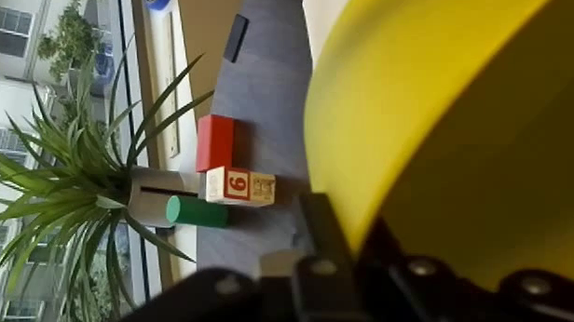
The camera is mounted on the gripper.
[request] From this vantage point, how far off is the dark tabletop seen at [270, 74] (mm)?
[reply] 693 mm
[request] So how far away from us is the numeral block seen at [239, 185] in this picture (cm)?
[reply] 63.4 cm
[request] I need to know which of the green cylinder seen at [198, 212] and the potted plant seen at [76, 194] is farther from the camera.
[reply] The potted plant
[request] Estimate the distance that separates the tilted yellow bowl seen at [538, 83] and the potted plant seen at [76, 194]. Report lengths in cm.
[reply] 88.2 cm
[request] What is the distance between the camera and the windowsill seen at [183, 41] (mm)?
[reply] 1267 mm
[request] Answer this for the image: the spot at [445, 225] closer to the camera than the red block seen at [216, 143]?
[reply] Yes
